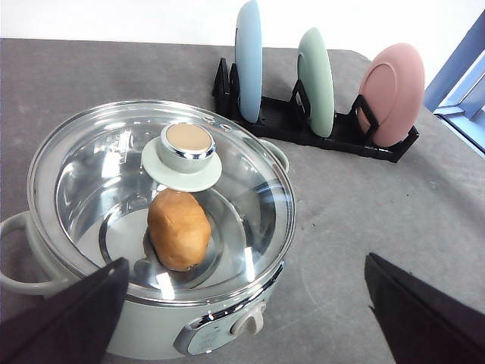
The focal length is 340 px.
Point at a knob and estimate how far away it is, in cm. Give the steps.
Location: (187, 145)
Opposite edges: (142, 157), (218, 157)
Apparent size = 218 − 142 = 76 px
Actual size ≈ 6.7 cm
Depth = focal length × actual size / apparent size = 340 × 6.7 / 76 = 30.0 cm
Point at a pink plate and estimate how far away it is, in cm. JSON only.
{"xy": [390, 91], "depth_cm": 65.5}
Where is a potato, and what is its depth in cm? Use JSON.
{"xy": [179, 229], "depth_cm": 33.9}
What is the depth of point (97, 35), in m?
0.704
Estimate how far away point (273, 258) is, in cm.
31.5
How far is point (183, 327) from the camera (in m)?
0.278
